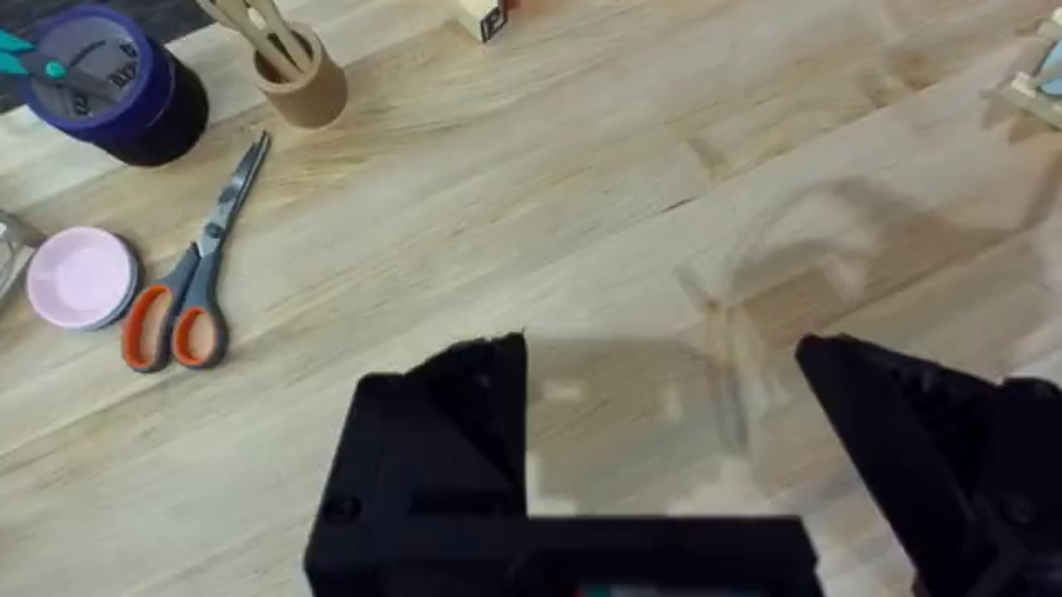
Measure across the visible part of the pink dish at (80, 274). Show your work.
Actual span ≈ 8.1 cm
Edge pixels: (84, 226), (84, 329)
Span in the image = 329 - 226 = 103 px
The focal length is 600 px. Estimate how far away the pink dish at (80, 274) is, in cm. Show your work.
Distance from the camera = focal length × actual span / span in the image = 600 × 8.1 / 103 = 47.2 cm
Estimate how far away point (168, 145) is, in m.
0.480
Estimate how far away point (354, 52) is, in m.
0.512
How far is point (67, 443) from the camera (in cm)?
46.1
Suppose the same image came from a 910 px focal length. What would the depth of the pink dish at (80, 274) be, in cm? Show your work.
Distance from the camera = focal length × actual span / span in the image = 910 × 8.1 / 103 = 71.6 cm
